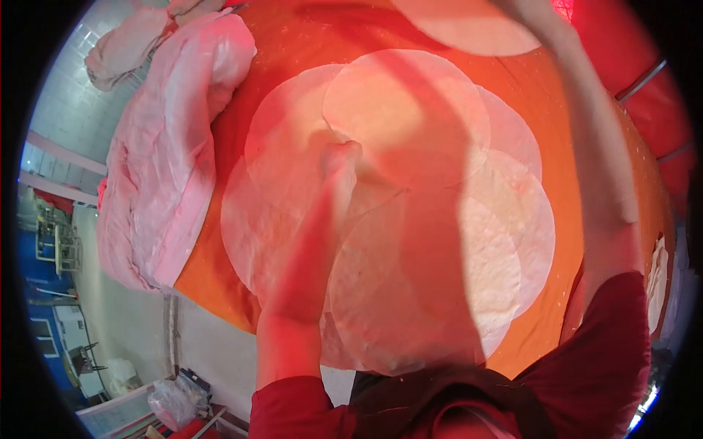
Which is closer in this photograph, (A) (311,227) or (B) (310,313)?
(B) (310,313)

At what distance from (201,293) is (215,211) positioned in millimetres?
186

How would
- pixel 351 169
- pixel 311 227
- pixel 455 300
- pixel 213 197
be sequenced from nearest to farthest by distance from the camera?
1. pixel 311 227
2. pixel 351 169
3. pixel 455 300
4. pixel 213 197

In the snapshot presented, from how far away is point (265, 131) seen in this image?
0.435 m

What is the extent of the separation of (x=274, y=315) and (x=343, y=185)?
18.4 centimetres

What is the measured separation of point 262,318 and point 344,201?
18.1 cm

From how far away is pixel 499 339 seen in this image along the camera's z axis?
349 mm

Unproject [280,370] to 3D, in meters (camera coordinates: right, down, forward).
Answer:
(-0.073, 0.137, 0.162)

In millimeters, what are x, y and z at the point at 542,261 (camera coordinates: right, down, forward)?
(402, 92, 369)

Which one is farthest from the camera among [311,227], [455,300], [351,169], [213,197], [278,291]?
[213,197]

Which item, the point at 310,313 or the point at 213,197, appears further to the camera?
the point at 213,197

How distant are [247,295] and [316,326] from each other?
0.215 meters

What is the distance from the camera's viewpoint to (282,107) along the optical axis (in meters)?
0.441

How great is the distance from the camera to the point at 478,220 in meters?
0.390

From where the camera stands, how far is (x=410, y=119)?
0.421 meters

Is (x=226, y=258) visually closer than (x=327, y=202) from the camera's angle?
No

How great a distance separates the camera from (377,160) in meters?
0.414

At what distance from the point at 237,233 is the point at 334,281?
220mm

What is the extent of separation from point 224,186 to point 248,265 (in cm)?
17.6

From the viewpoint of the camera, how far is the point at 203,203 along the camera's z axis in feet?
1.301

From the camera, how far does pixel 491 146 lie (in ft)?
1.335

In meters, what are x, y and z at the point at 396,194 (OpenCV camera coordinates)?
(0.065, -0.046, 0.404)

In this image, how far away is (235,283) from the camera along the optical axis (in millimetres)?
385
